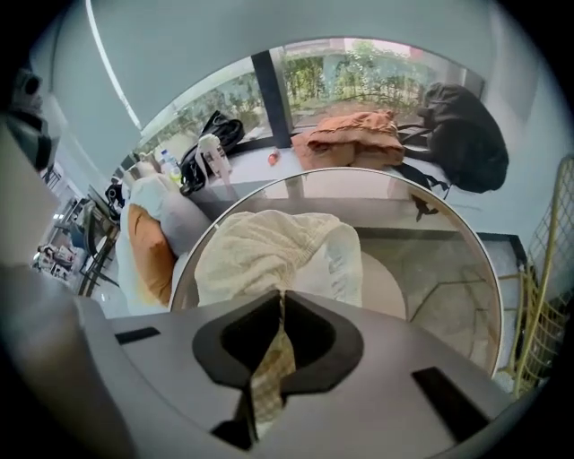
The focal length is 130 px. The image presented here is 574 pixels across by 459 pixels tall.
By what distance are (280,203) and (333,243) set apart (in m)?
0.18

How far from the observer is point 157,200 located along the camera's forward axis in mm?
469

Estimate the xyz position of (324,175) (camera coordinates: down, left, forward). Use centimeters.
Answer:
(-12.6, -10.0, 31.7)

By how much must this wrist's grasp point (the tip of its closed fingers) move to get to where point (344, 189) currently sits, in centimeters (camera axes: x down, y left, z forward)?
(-14.1, -15.4, 19.9)

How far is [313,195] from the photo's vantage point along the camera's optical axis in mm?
322

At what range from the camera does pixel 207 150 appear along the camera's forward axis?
1.528 ft

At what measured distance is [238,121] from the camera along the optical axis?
1.767 ft

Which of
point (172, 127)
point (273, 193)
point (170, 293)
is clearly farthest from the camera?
point (172, 127)

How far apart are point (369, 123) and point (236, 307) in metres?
0.53

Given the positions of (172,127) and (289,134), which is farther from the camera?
(172,127)

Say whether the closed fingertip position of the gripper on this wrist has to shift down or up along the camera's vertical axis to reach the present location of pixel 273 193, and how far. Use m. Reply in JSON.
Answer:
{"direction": "up", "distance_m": 0.133}

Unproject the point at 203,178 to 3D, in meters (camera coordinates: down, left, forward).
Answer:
(-0.214, 0.363, 0.546)

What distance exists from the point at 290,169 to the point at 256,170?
142 mm

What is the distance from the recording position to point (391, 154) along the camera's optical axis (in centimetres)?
29.8

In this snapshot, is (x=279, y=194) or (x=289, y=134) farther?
(x=289, y=134)

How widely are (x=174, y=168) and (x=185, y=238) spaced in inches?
22.09

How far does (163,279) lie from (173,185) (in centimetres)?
40.7

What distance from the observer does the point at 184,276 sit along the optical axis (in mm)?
223

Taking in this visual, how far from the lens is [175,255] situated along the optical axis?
430mm

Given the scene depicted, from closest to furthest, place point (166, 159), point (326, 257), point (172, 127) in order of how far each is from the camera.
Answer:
point (326, 257), point (166, 159), point (172, 127)

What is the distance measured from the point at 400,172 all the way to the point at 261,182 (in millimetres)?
472

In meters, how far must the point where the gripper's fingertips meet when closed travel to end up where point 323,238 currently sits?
0.09

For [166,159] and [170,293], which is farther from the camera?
[166,159]

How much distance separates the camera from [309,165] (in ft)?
1.36

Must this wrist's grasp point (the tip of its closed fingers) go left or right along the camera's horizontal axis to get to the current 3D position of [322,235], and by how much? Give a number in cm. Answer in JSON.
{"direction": "right", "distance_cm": 5.7}

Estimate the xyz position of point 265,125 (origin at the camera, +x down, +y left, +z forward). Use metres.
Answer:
(-0.603, 0.106, 0.707)

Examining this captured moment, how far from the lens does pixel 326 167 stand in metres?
0.38
